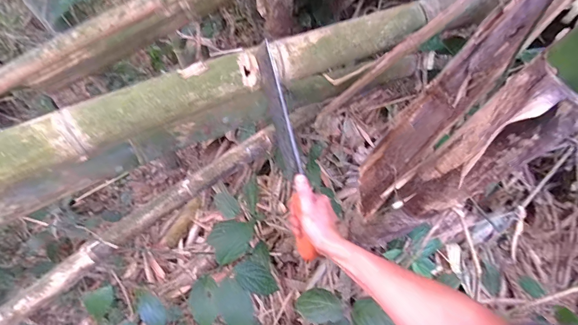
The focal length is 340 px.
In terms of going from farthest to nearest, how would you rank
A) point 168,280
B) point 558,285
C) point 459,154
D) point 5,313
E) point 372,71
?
point 168,280 > point 558,285 > point 5,313 > point 372,71 > point 459,154

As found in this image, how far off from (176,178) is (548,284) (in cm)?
166.2

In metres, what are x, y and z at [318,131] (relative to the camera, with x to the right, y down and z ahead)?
(0.137, -0.145, 1.580)

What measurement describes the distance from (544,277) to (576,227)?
0.202 meters

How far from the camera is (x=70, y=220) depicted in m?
1.579

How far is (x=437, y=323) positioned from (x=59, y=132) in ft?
1.920

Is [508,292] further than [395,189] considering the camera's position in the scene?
Yes

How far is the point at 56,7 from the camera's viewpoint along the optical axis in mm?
913

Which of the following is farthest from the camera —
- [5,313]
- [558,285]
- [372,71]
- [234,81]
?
[558,285]

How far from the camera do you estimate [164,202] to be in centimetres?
103.7

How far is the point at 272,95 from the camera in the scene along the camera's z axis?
57.9 cm

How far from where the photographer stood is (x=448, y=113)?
0.661 m

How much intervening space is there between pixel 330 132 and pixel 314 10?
0.532m

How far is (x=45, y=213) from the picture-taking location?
1495mm

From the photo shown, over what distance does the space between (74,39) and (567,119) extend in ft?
2.114

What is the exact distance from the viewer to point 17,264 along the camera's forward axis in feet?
4.698

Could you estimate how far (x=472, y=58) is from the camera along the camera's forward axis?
2.154ft

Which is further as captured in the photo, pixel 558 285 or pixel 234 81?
pixel 558 285

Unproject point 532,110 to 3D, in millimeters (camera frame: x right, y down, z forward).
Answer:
(245, -52, 343)

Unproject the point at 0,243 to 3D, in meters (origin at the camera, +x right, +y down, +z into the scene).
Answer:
(-1.168, 0.330, 1.384)

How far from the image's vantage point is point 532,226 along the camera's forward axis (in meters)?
1.152

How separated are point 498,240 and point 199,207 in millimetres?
1257

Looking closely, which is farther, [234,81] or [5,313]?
[5,313]
